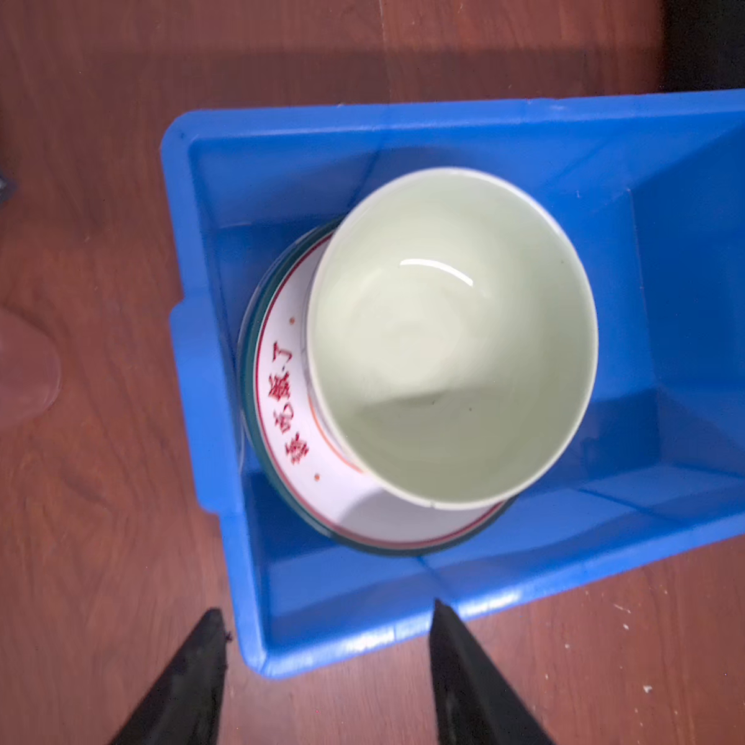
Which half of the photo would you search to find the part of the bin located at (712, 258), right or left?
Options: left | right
right
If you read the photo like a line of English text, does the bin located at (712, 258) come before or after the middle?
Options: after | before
after
